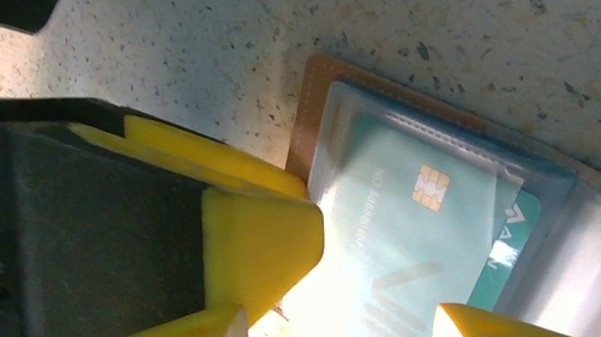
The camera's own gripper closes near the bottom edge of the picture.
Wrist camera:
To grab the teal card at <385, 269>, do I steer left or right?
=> right
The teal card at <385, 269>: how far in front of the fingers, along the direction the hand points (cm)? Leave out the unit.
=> 4
